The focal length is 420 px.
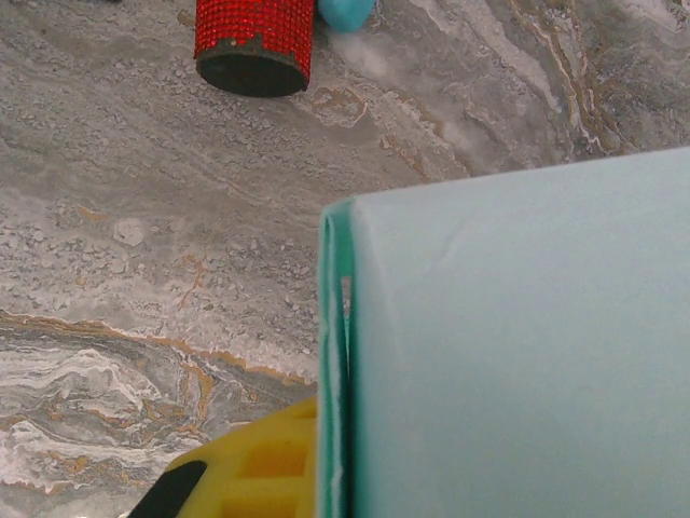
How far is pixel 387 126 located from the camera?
17.8 centimetres

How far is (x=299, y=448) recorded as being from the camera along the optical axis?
2.73 inches

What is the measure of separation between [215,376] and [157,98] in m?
0.106

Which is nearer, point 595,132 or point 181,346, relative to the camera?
point 181,346

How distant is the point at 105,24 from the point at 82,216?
0.071m

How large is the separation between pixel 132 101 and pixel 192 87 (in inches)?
0.88

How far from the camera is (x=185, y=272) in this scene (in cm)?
15.9

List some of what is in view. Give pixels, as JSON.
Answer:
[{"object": "upright folded panel", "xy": [507, 346]}]

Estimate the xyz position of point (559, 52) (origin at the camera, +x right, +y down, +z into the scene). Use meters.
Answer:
(0.099, -0.098, 0.198)

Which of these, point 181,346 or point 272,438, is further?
point 181,346

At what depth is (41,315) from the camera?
0.482 feet

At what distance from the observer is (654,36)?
21.2cm

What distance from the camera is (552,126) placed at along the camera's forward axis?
19.7 cm

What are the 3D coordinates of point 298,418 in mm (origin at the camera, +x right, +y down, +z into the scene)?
(-10, 29, 78)

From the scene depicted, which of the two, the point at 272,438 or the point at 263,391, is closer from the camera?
the point at 272,438

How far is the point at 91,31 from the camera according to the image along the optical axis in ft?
0.497

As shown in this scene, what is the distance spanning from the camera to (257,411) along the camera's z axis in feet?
0.539

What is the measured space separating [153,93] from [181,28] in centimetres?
2.7
